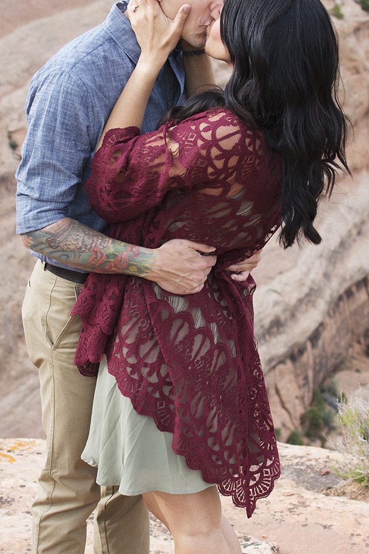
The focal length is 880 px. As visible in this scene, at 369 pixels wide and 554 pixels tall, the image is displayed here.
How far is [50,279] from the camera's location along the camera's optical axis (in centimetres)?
296

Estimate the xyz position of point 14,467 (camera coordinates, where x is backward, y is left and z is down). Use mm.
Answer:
(-6500, 1240, 1381)

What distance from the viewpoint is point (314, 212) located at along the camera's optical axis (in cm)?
266

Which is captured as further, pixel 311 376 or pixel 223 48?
pixel 311 376

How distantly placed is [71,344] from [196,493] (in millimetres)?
621

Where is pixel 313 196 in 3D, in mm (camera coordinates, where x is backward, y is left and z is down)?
(-2672, -390, -244)

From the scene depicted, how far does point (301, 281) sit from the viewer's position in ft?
52.2

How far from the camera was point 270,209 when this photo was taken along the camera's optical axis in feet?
8.75

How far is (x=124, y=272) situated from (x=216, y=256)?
30 cm

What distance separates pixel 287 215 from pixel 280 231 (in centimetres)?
5

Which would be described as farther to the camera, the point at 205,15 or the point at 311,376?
the point at 311,376

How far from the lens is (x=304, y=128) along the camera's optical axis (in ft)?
8.11

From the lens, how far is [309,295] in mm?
15989

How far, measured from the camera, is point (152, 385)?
257 centimetres

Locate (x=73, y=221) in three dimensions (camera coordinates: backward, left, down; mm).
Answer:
(-2717, 340, -170)

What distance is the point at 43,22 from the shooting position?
16.5 metres

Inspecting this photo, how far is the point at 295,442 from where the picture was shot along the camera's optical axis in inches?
565

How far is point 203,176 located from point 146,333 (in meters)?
0.50

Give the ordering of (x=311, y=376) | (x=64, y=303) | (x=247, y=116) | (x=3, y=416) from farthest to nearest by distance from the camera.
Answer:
(x=311, y=376), (x=3, y=416), (x=64, y=303), (x=247, y=116)

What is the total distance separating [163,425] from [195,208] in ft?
2.09

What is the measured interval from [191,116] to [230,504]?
11.4 feet

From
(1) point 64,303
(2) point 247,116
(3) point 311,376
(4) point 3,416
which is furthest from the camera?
(3) point 311,376
